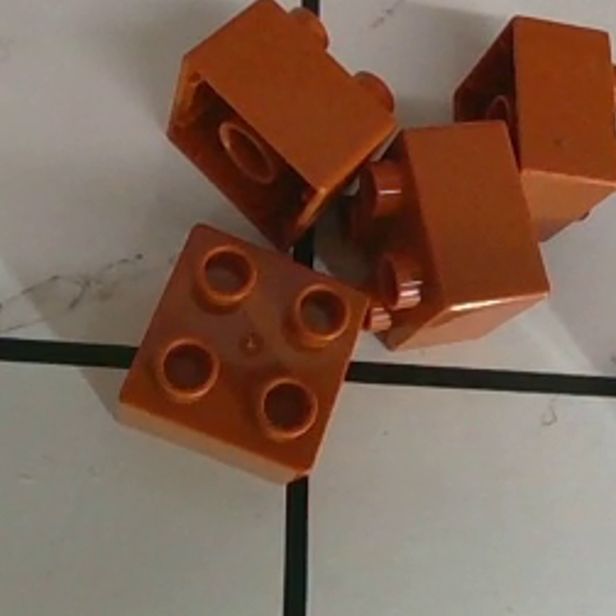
Prompt: Which way do you tap the orange-brown lego @ 270,116, left or right in this view, to close the gap between it and the orange-brown brick @ 546,79?
Response: Right

Prompt: Trimming the picture from its left side, which would disappear sooner: the orange-brown brick @ 546,79 or the orange-brown lego @ 270,116?
Response: The orange-brown lego

